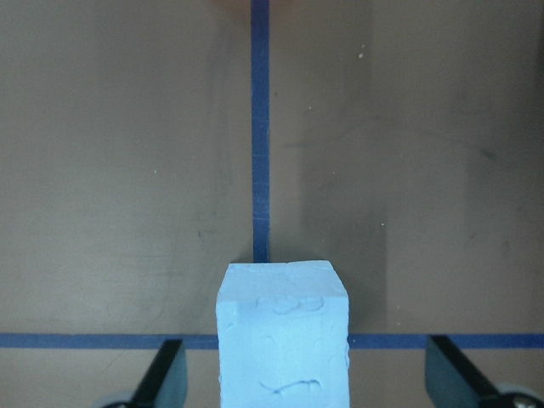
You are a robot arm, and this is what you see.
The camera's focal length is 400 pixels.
Now determine: pixel 284,374 or pixel 33,295, which is farther from the camera?
A: pixel 33,295 B: pixel 284,374
A
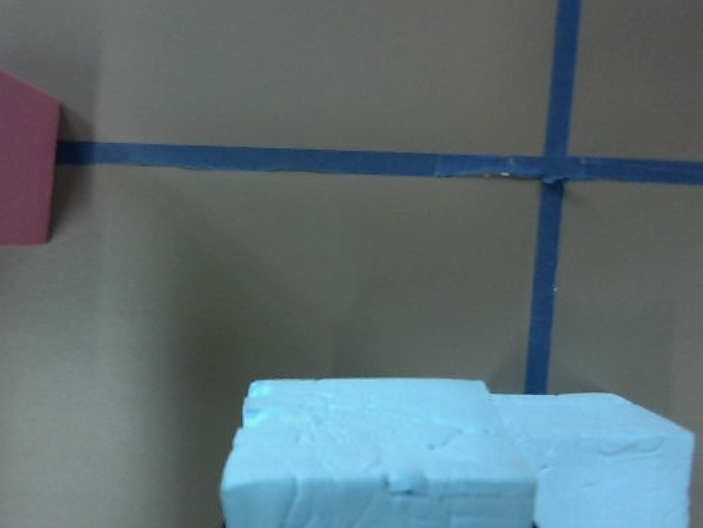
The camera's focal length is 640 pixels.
Now determine: pixel 198,331 or pixel 26,112, which is farther from the camera?
A: pixel 198,331 B: pixel 26,112
A
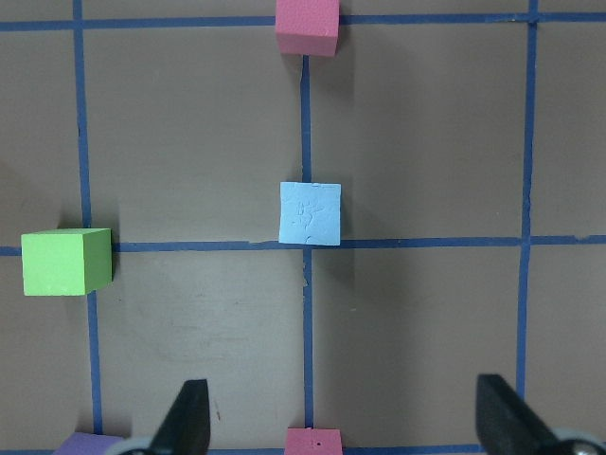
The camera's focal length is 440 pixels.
Now determine: pixel 187,438 or pixel 583,84, which is farther from the camera?
A: pixel 583,84 B: pixel 187,438
A
